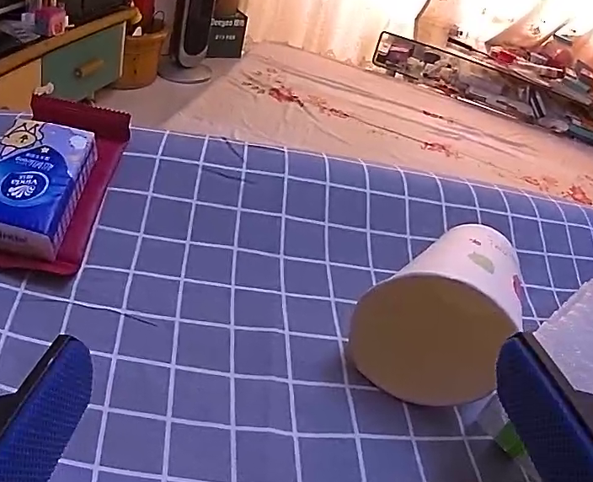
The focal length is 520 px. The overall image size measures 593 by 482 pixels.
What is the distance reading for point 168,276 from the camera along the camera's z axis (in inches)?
10.25

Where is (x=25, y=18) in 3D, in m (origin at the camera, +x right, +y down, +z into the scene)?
(-0.908, -0.728, 1.446)

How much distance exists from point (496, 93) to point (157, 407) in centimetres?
247.2

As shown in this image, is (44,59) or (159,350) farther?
(44,59)

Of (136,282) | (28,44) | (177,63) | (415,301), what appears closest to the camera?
(415,301)

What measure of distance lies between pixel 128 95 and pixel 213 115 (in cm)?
61.6

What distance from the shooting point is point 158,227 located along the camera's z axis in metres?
0.28

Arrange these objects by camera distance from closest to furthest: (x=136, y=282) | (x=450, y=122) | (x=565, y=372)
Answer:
(x=565, y=372) < (x=136, y=282) < (x=450, y=122)

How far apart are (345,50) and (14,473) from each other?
2805mm

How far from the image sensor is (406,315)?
0.21m

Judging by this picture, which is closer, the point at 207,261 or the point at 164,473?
the point at 164,473

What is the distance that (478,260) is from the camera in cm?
22.2

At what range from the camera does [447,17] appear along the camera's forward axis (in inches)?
97.35

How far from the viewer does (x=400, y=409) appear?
0.23 metres

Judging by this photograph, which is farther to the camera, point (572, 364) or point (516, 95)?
point (516, 95)

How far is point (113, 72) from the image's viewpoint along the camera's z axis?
1862 millimetres

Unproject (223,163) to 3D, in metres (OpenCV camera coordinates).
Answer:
(-0.045, -0.047, 0.316)

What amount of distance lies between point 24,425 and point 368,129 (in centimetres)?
179.3

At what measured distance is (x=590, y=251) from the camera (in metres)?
0.34

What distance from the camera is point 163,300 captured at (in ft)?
0.81

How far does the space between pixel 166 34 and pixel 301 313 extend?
84.13 inches

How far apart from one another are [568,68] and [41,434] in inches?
111.52

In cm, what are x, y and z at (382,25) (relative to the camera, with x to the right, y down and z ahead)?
(46.2, -113.0, 254.6)
